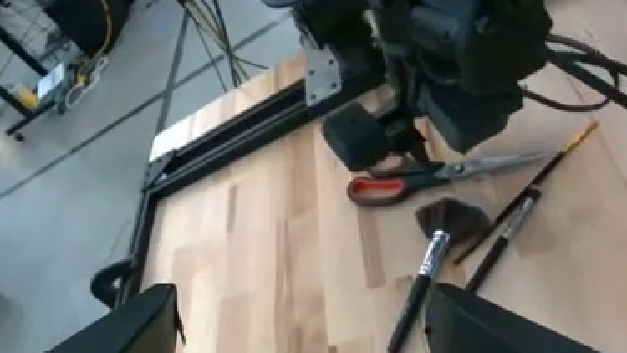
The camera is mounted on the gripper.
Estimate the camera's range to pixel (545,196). Roughly 46.7 centimeters from the viewpoint.
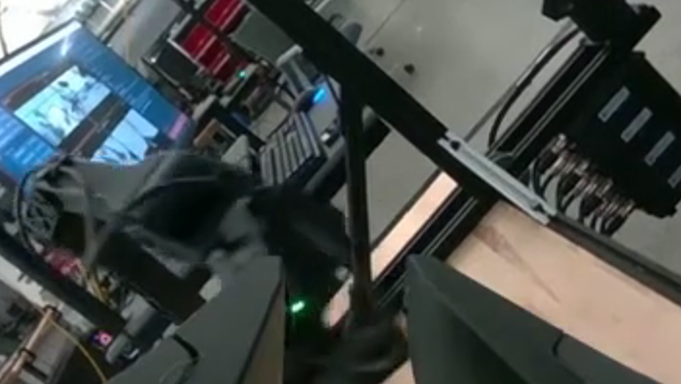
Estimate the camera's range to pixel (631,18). Roughly 75.3 centimeters from the viewpoint.
